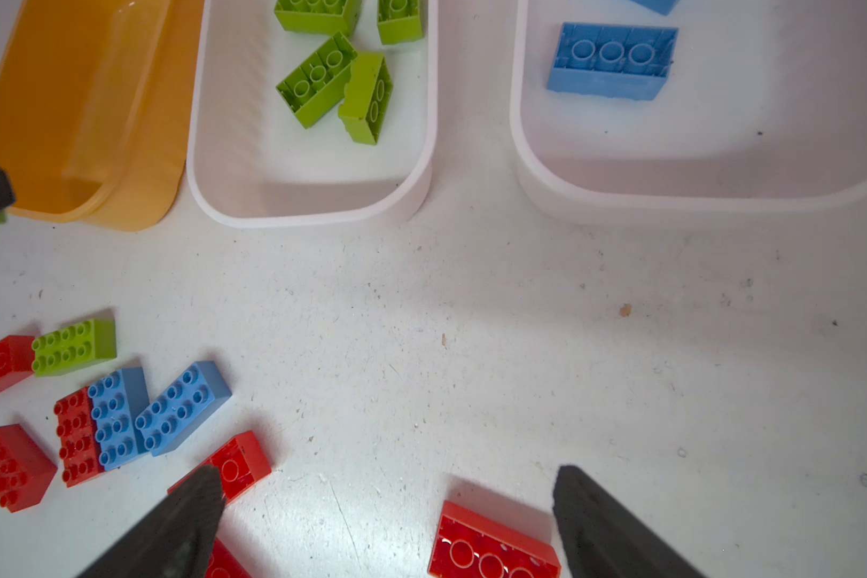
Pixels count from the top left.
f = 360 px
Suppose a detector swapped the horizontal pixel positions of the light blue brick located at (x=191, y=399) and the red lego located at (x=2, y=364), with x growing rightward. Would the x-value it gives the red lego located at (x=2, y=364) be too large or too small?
Too large
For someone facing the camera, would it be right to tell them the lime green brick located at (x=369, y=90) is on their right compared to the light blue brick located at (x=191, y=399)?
No
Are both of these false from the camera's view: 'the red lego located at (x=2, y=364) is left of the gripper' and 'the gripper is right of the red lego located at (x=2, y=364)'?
No
